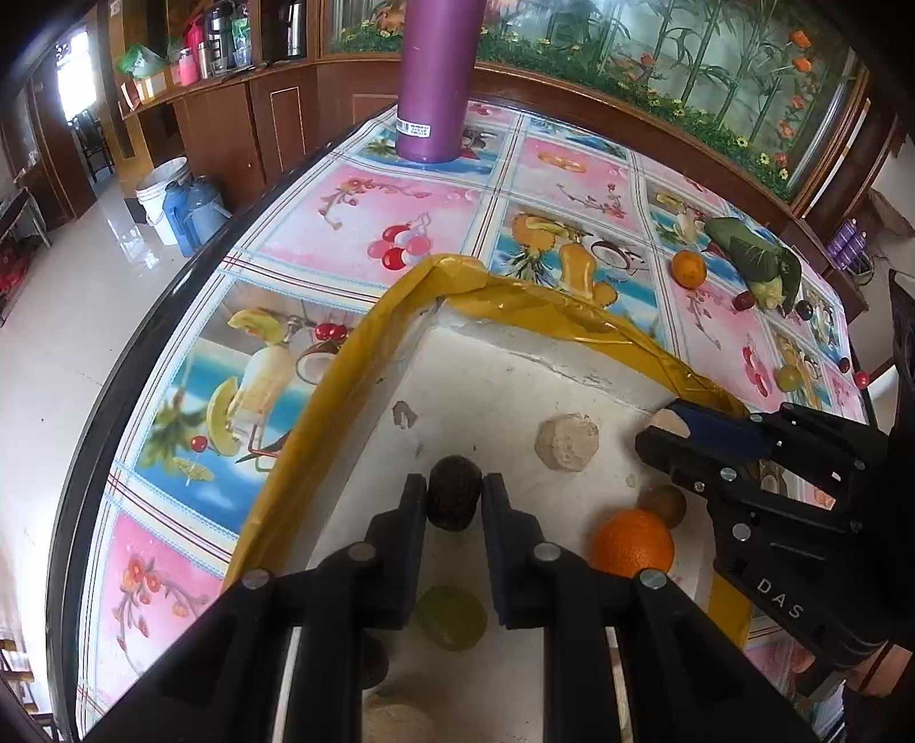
Operator: Tapping the brown kiwi on its right edge sends it which way, toward the centre or away from the centre of the image?
A) away from the centre
B) toward the centre
Robot: B) toward the centre
Operator: Would panning the wrist camera slightly right bring the brown kiwi nearer the image centre?
A) yes
B) no
Robot: A) yes
Operator: Scanning the photo from top to bottom, which of the dark brown passion fruit located at column 454, row 490 or the green grape located at column 451, row 618 would you reach last?
A) the green grape
B) the dark brown passion fruit
Robot: A) the green grape
